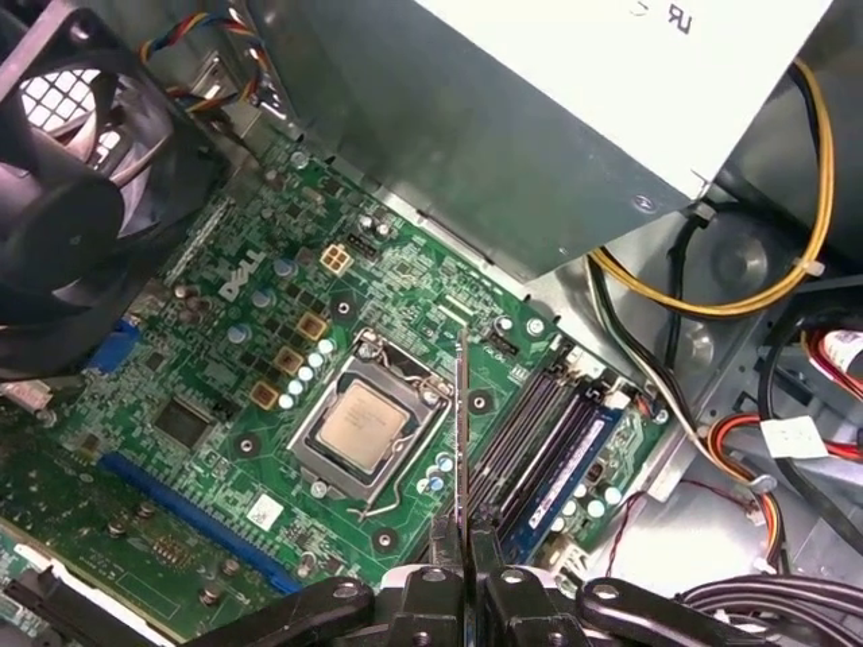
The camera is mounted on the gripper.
- The black fan seen at (85, 232) and the processor socket seen at (382, 403): which of them is farther from the lens?
= processor socket
- What's the physical length of the processor socket seen at (382, 403) (cm)? Number only.
= 6.9
- Tell me the width of the processor socket seen at (382, 403) in the real world. Use cm. Number only.
= 4.6
